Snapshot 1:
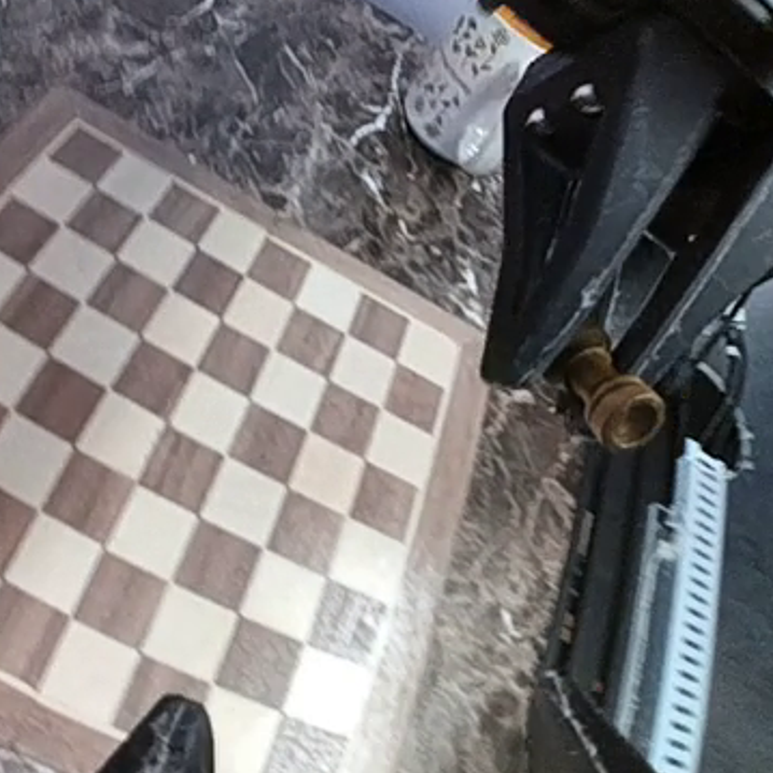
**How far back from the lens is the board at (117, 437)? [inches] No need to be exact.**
Approximately 11 in

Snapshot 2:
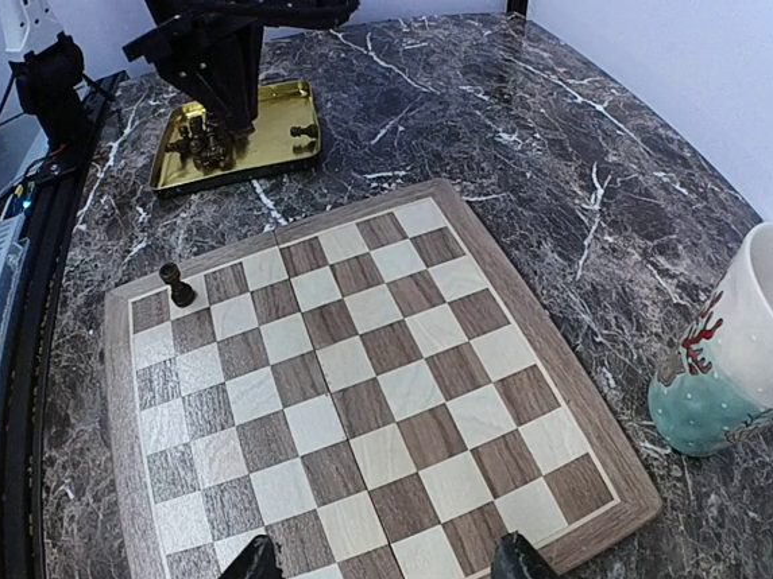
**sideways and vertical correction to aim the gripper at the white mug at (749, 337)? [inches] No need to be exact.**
7 in right; 0 in up

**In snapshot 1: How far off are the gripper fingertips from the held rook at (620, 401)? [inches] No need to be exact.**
Approximately 3 in

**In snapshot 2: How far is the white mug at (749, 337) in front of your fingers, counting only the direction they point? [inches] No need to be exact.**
Approximately 3 in

